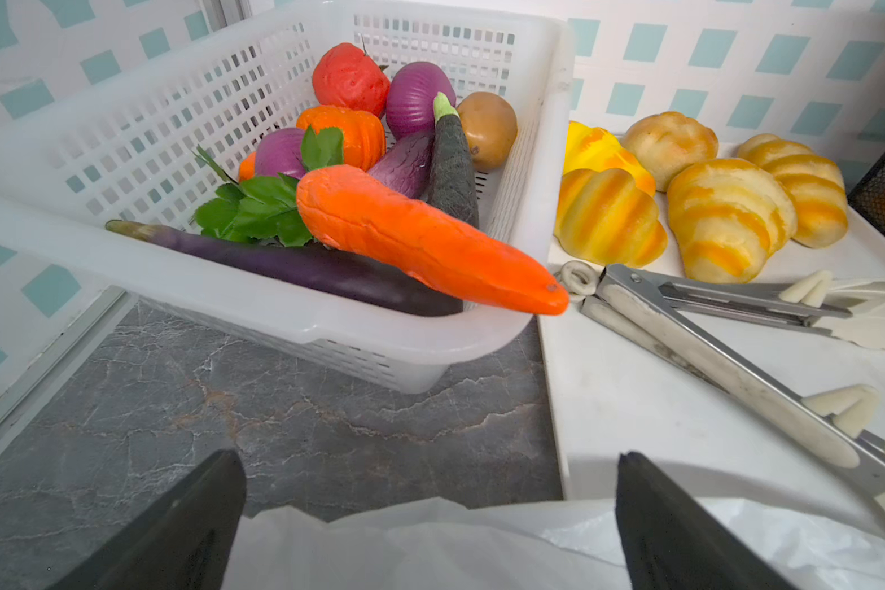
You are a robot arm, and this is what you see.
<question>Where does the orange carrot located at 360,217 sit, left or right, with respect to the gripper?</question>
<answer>left</answer>
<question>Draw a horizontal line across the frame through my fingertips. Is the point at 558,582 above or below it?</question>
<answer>below</answer>
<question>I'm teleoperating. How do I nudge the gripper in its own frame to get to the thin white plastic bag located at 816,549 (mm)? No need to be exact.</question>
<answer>146 mm to the right, 66 mm down, 18 mm forward</answer>
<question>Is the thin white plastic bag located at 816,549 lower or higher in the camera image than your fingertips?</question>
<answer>lower</answer>
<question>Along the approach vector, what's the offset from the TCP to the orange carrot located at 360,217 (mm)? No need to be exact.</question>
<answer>roughly 78 mm</answer>
